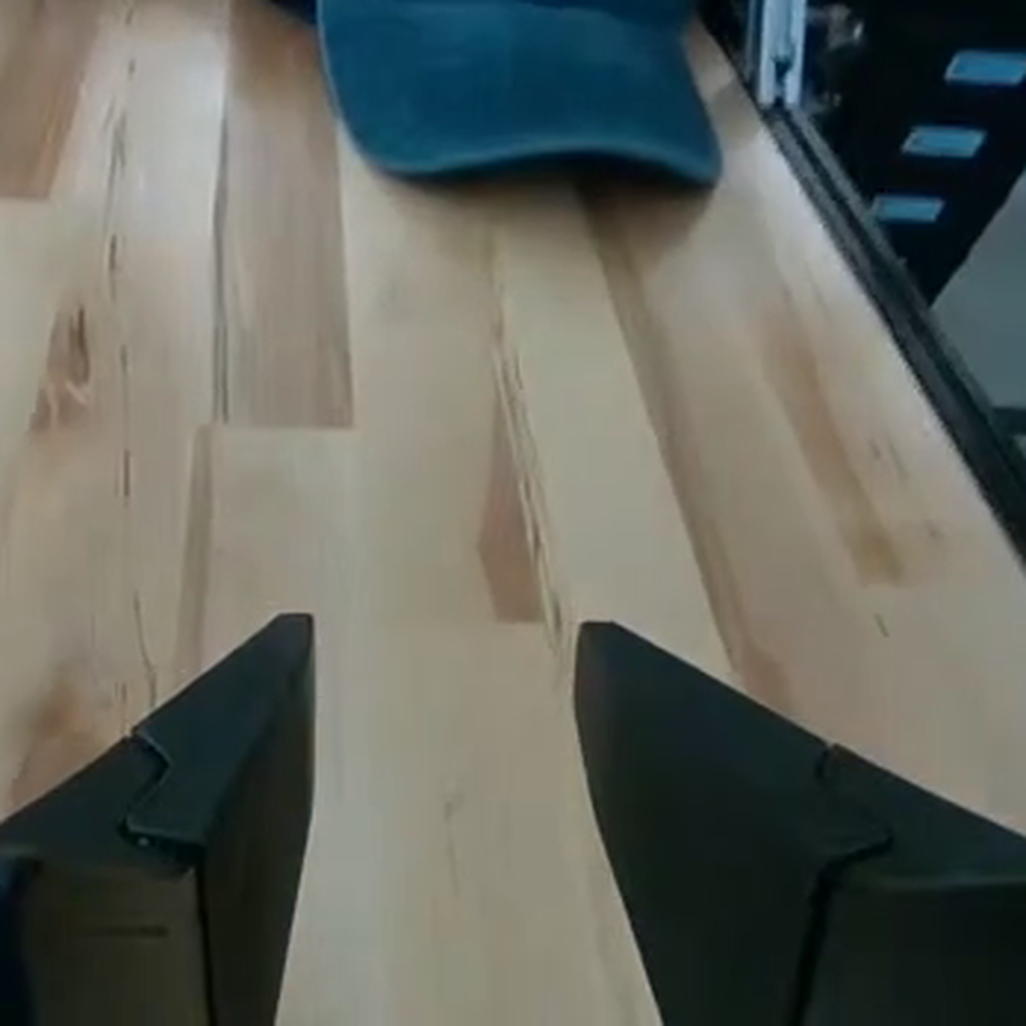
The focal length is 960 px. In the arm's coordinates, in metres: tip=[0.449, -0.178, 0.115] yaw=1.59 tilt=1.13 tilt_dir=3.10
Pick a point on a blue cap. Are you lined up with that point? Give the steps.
Blue cap: pixel (508, 72)
Where the gripper would land, going straight down: (371, 976)
Error right in the picture: about 0.040 m
Error up in the picture: about 0.281 m
Picture right, in the arm's axes = (cos(yaw), sin(yaw)) = (cos(1.59), sin(1.59)) = (-0.019, 1.000)
Picture up, in the arm's axes = (-sin(yaw), cos(yaw)) = (-1.000, -0.019)
Move = error right * picture right + error up * picture up = 0.040 * (-0.019, 1.000) + 0.281 * (-1.000, -0.019) = (-0.282, 0.035) m
Goal = tip + move = (0.449, -0.178) + (-0.282, 0.035) = (0.167, -0.143) m
Length of the move = sqrt((-0.282)^2 + 0.035^2) = 0.284 m
Lined up (within 0.02 m)? 0.284 >= 0.02, so no
